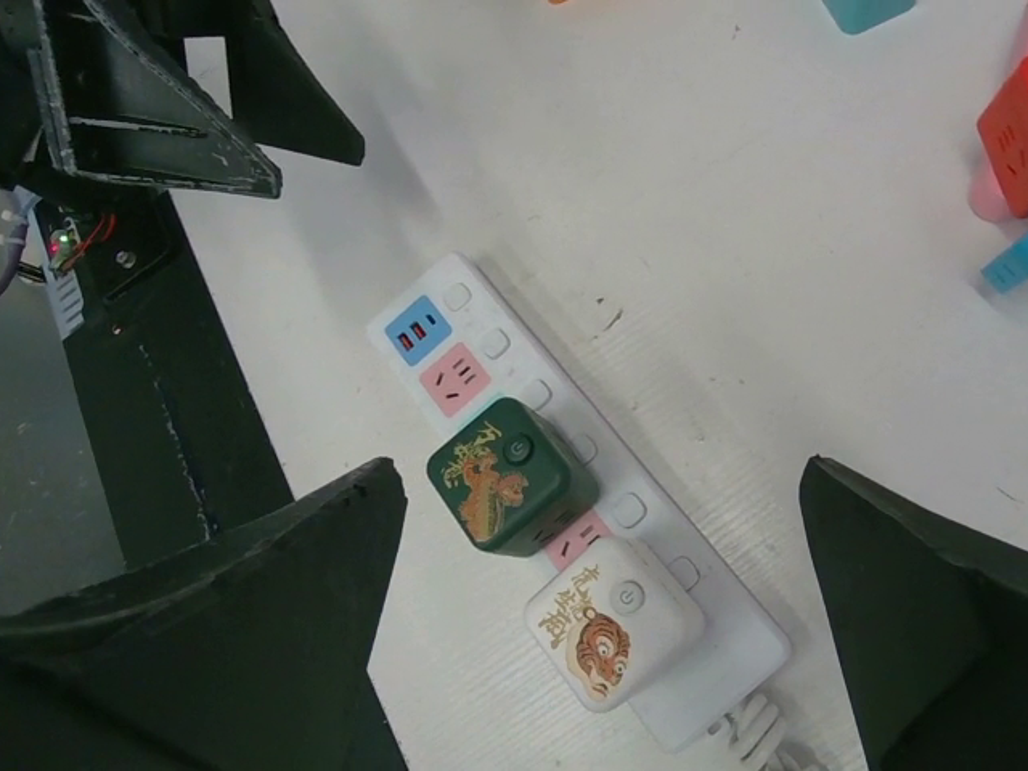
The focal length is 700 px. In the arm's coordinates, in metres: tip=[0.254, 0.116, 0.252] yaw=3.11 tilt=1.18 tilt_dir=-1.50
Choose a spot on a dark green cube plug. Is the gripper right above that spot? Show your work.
Dark green cube plug: at (511, 481)
Where the gripper would land: (708, 544)
Offset right in the image ≈ -0.081 m
Offset up in the image ≈ 0.025 m
Image right, in the arm's axes = (cos(yaw), sin(yaw)) = (cos(3.11), sin(3.11)) = (-1.000, 0.032)
Image up, in the arm's axes = (-sin(yaw), cos(yaw)) = (-0.032, -1.000)
Move = offset right × image right + offset up × image up = -0.081 × (-1.000, 0.032) + 0.025 × (-0.032, -1.000) = (0.080, -0.028) m
Target = tip + move = (0.254, 0.116) + (0.080, -0.028) = (0.334, 0.088) m
Length of the move = √(0.080² + (-0.028)²) = 0.085 m
Lined up (within 0.02 m)? 0.085 ≥ 0.02, so no
